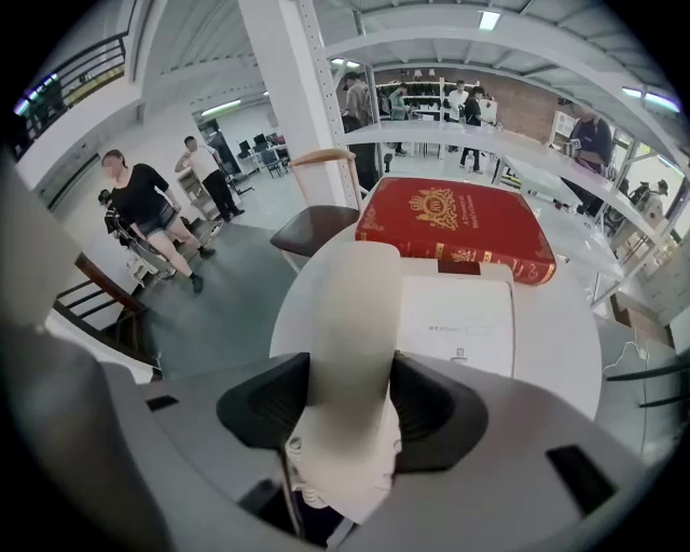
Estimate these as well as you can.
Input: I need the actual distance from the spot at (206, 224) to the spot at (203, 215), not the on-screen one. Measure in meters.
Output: 0.545 m.
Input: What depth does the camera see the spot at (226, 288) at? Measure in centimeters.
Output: 151.2 cm.
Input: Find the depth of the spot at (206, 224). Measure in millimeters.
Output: 2636 mm.
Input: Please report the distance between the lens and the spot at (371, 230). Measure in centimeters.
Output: 21.1 cm.
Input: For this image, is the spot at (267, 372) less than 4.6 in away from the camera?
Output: Yep.
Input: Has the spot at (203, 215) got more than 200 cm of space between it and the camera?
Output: Yep.
